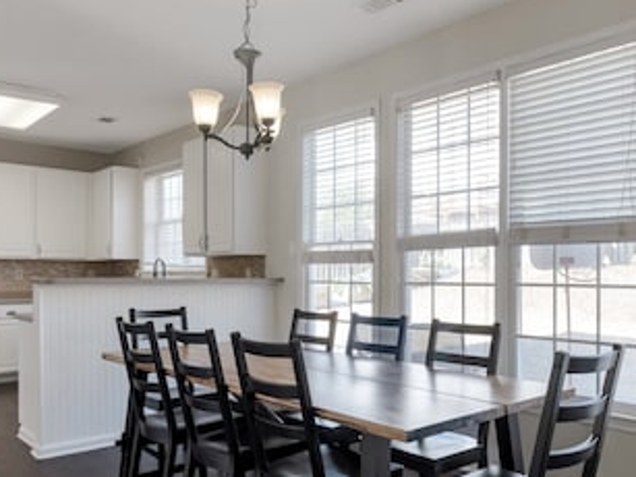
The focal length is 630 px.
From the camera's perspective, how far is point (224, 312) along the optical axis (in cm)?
478

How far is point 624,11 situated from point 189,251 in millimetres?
3723

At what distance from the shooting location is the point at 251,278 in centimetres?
502

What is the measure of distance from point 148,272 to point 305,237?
105 inches

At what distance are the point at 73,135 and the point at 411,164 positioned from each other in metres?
4.37

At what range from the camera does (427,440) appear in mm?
2569

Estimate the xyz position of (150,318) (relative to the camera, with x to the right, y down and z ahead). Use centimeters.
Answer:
(-109, 53, 414)

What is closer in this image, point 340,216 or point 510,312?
point 510,312

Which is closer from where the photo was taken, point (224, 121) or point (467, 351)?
point (467, 351)

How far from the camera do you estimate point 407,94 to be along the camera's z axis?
13.4 ft

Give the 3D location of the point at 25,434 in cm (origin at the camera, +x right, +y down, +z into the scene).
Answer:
(-199, 135, 431)

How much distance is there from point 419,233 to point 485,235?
0.51 meters

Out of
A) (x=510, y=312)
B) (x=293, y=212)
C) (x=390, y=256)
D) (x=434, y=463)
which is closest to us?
(x=434, y=463)

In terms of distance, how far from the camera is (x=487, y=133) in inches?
143

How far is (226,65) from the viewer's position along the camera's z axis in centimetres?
466

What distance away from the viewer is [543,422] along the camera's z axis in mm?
1717

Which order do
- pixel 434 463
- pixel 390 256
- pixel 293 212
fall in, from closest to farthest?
pixel 434 463, pixel 390 256, pixel 293 212

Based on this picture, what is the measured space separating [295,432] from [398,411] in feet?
1.24

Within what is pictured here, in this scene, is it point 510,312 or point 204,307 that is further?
point 204,307

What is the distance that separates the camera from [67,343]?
4151 millimetres

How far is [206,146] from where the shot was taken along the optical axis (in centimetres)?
514

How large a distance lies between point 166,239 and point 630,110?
16.0 ft

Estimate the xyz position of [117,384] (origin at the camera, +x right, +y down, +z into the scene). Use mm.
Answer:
(-1389, 1023, 4384)
